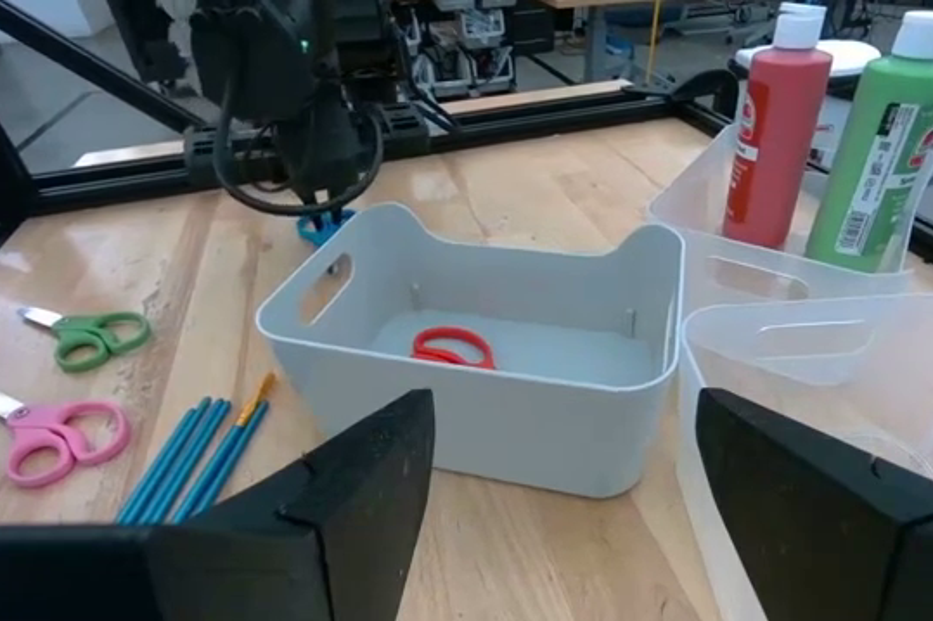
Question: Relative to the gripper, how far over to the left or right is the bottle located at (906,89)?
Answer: For the bottle located at (906,89): 8.6 in to the right.

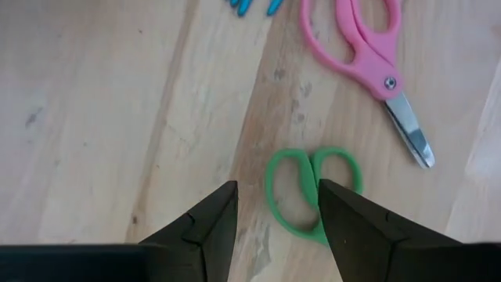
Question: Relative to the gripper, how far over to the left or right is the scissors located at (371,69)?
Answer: For the scissors located at (371,69): 2.2 in to the right.

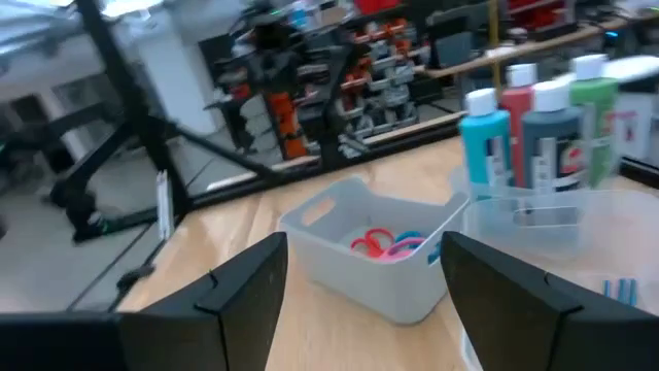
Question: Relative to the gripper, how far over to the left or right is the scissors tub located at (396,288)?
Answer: For the scissors tub located at (396,288): 1.8 in to the right.

